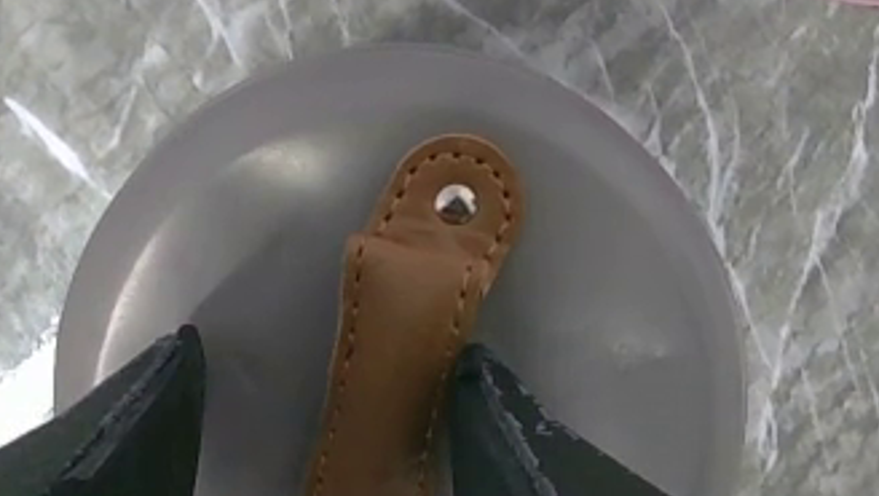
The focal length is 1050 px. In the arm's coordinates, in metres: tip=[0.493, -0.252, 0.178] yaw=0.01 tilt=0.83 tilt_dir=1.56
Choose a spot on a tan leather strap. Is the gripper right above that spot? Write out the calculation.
Tan leather strap: pixel (427, 258)
Going straight down, the gripper lands at: (324, 361)
Gap right in the image ≈ 0.013 m
Gap up in the image ≈ 0.016 m
Image right, in the arm's axes = (cos(yaw), sin(yaw)) = (cos(0.01), sin(0.01)) = (1.000, 0.010)
Image up, in the arm's axes = (-sin(yaw), cos(yaw)) = (-0.010, 1.000)
Move = gap right * image right + gap up * image up = 0.013 * (1.000, 0.010) + 0.016 * (-0.010, 1.000) = (0.013, 0.016) m
New position = tip + move = (0.493, -0.252) + (0.013, 0.016) = (0.506, -0.236) m
Length of the move = sqrt(0.013^2 + 0.016^2) = 0.021 m
Lined up (within 0.02 m)? 0.021 >= 0.02, so no
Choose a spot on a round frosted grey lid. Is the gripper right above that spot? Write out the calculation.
Round frosted grey lid: pixel (223, 231)
Going straight down, the gripper lands at: (324, 361)
Gap right in the image ≈ -0.015 m
Gap up in the image ≈ 0.019 m
Image right, in the arm's axes = (cos(yaw), sin(yaw)) = (cos(0.01), sin(0.01)) = (1.000, 0.010)
Image up, in the arm's axes = (-sin(yaw), cos(yaw)) = (-0.010, 1.000)
Move = gap right * image right + gap up * image up = -0.015 * (1.000, 0.010) + 0.019 * (-0.010, 1.000) = (-0.015, 0.019) m
New position = tip + move = (0.493, -0.252) + (-0.015, 0.019) = (0.478, -0.233) m
Length of the move = sqrt((-0.015)^2 + 0.019^2) = 0.024 m
Lined up (within 0.02 m)? 0.024 >= 0.02, so no
